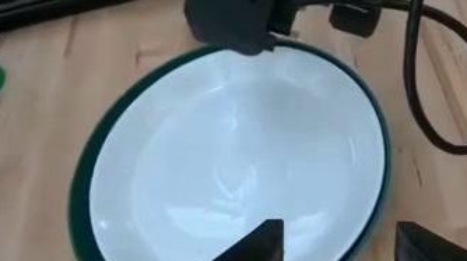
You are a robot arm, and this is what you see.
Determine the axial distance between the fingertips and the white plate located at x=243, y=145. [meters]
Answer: 0.265 meters ahead.
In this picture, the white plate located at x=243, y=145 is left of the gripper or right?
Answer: Left for the white plate located at x=243, y=145.
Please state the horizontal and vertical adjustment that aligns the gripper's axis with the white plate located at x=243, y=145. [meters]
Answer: It's 0.058 meters to the left and 0.059 meters down in the gripper's frame.
